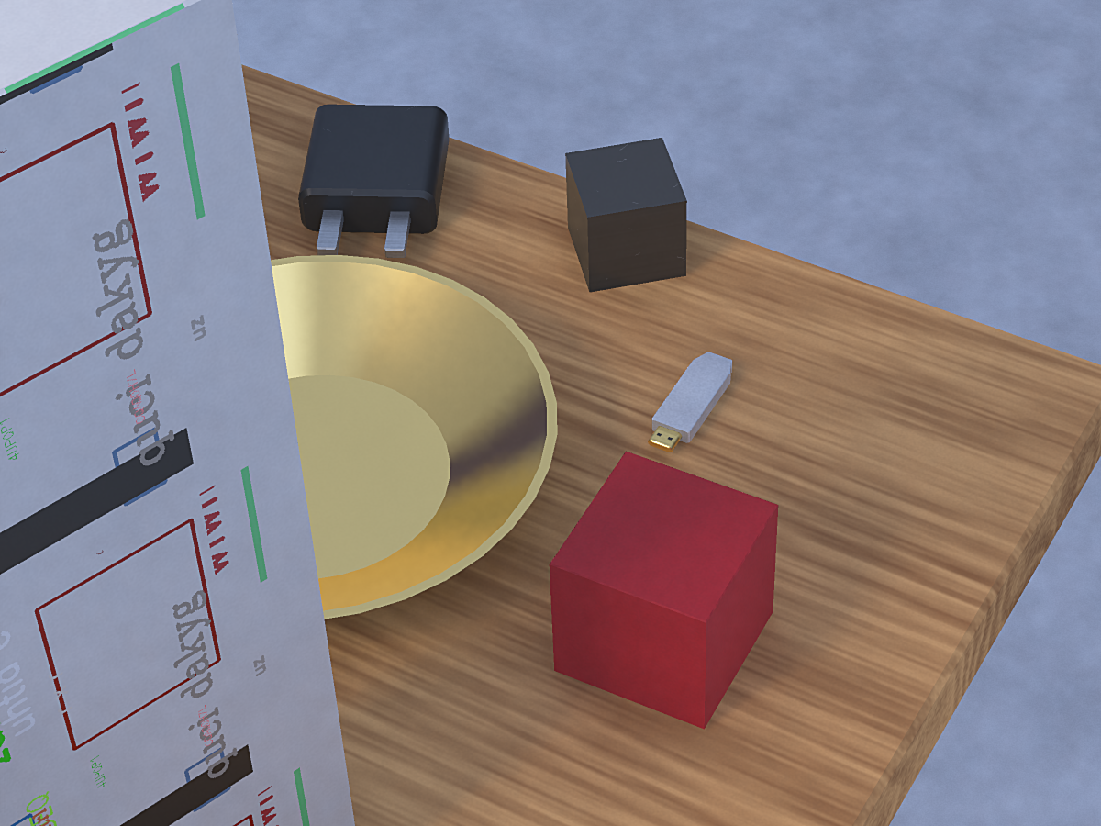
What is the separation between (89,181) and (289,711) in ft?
0.581

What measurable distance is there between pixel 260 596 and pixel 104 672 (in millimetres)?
40

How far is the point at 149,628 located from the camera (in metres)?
0.542

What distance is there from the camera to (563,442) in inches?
30.05

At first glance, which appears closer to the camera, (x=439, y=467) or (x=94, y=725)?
(x=94, y=725)

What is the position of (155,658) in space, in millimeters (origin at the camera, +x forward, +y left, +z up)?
(549, 86, -53)

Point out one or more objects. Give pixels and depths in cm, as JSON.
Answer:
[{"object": "cube", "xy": [626, 214], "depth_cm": 78.9}]

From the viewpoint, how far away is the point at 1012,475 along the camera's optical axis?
74.8cm

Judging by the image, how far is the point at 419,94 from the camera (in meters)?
2.180

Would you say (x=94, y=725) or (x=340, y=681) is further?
(x=340, y=681)

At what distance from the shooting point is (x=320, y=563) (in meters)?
0.727

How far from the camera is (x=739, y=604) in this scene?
678 mm

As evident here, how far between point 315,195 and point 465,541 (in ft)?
0.527

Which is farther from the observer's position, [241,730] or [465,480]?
[465,480]

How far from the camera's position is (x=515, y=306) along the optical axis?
806 mm

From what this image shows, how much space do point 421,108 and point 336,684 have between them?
0.230 metres

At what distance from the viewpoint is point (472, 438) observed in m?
0.755

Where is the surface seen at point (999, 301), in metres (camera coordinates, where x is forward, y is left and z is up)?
(1.977, -0.352, 0.087)
